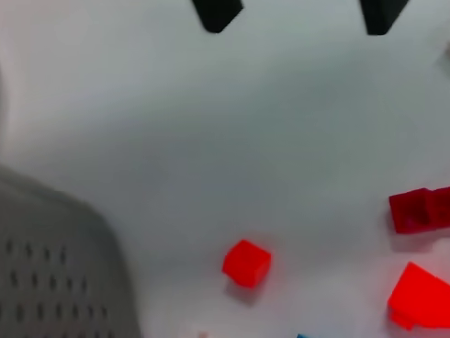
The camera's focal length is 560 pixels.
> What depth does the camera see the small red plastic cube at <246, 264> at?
~9.3 inches
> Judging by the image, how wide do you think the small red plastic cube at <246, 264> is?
~0.8 inches
